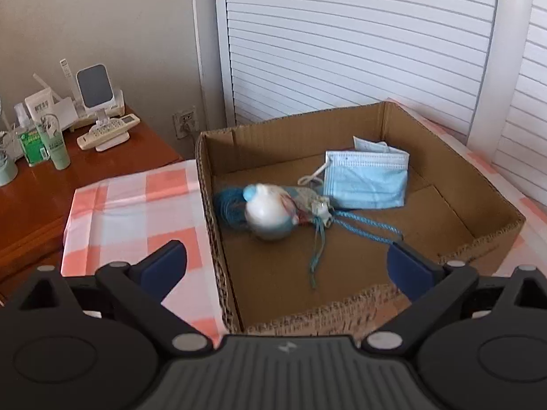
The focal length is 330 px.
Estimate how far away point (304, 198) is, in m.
0.323
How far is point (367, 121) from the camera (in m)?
0.429
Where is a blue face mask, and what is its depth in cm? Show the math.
Position in the image: (366, 177)
Edge pixels: (316, 170), (407, 177)
Size in pixels = sqrt((407 - 316)**2 + (177 - 170)**2) = 91 px
Physical size ~ 9.5 cm
Distance = focal length * physical size / size in pixels = 330 * 9.5 / 91 = 34.5 cm
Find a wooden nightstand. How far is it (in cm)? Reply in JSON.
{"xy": [13, 231], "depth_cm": 39.4}
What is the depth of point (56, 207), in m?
0.444
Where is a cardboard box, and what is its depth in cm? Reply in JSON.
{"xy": [452, 215], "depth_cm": 32.5}
